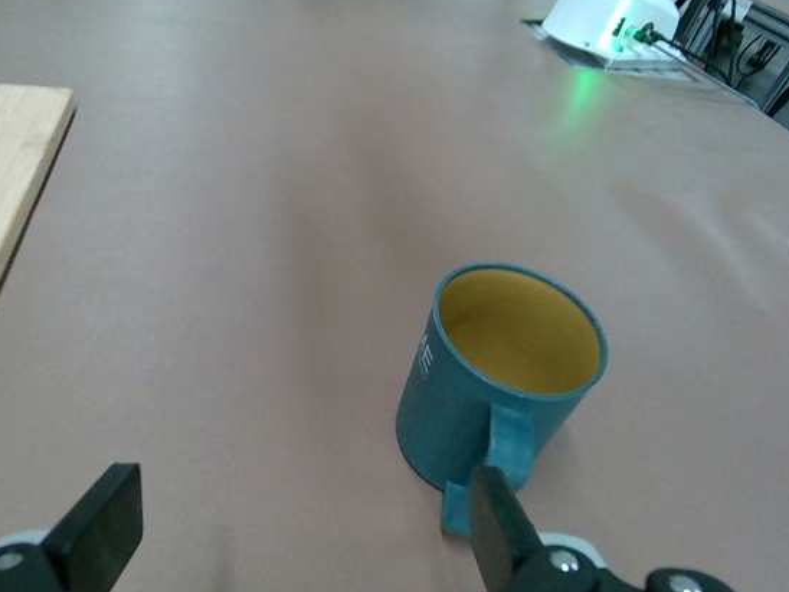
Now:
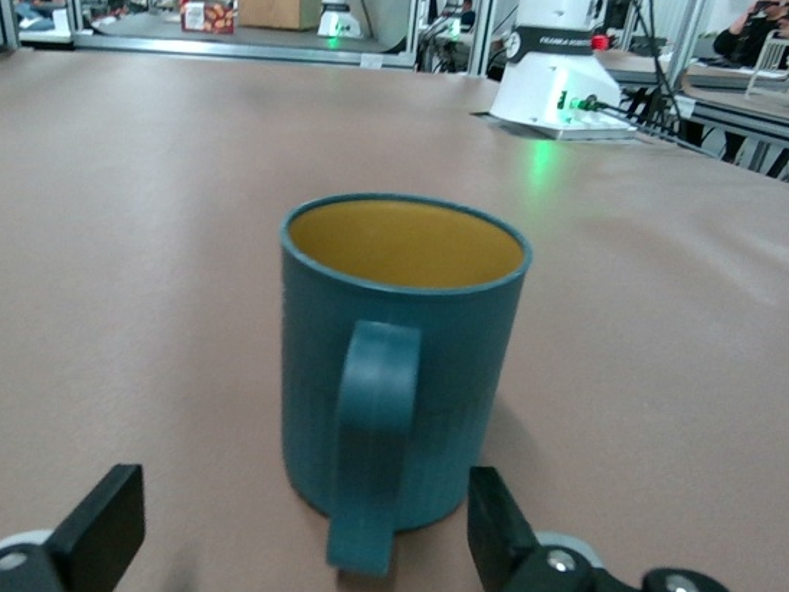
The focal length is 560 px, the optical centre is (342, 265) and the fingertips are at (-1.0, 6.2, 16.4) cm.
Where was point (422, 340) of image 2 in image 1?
[533, 418]
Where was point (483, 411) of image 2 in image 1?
[551, 440]
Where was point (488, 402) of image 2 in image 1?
[552, 434]
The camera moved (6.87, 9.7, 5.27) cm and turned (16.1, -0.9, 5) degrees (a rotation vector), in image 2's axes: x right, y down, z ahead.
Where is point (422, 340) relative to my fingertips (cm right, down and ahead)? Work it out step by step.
In image 1: (533, 418)
Lens distortion: small
Without the rotation = (533, 418) rotated by (-16.1, 0.9, -5) degrees = (589, 587)
Disparity in y = 587 - 340 = 247 px
Pixels from centre = 587 - 265 = 322 px
Depth = (focal length * move down - pixels from centre * move ahead) / disparity = (560 * 9.7 - 322 * 5.27) / 247 = (5432 - 1696.94) / 247 = 3735.06 / 247 = 15.1 cm
Right of the camera = (x - centre x) * depth / focal length = (422 - 342) * 15.1 / 560 = 2.2 cm
Down from the camera = (y - centre y) * depth / focal length = (340 - 265) * 15.1 / 560 = 2.0 cm
Offset = (right, down, depth) - fingertips = (2.2, 2.0, 15.1) - (-1.0, 6.2, 16.4) = (3.2, -4.2, -1.3) cm
Between the fingers? no
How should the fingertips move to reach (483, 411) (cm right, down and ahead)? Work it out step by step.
In image 1: (551, 440)
Lens distortion: small
Without the rotation = (551, 440) rotated by (-16.1, 0.9, -5) degrees = (615, 613)
Disparity in y = 613 - 411 = 202 px
Pixels from centre = 613 - 265 = 348 px
Depth = (focal length * move down - pixels from centre * move ahead) / disparity = (560 * 9.7 - 348 * 5.27) / 202 = (5432 - 1833.96) / 202 = 3598.04 / 202 = 17.8 cm
Right of the camera = (x - centre x) * depth / focal length = (483 - 342) * 17.8 / 560 = 4.5 cm
Down from the camera = (y - centre y) * depth / focal length = (411 - 265) * 17.8 / 560 = 4.6 cm
Offset = (right, down, depth) - fingertips = (4.5, 4.6, 17.8) - (-1.0, 6.2, 16.4) = (5.5, -1.6, 1.4) cm
Between the fingers? no
